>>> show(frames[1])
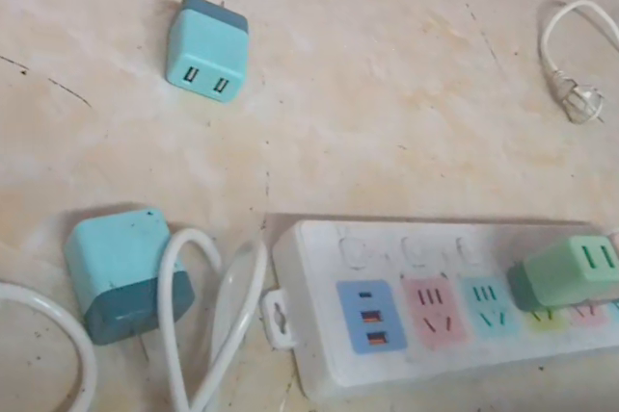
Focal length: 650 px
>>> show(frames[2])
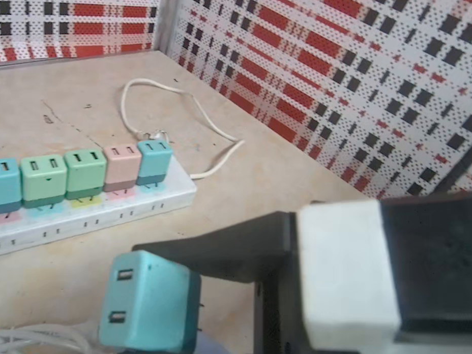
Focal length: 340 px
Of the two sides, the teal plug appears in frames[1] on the left.
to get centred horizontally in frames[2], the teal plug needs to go right.
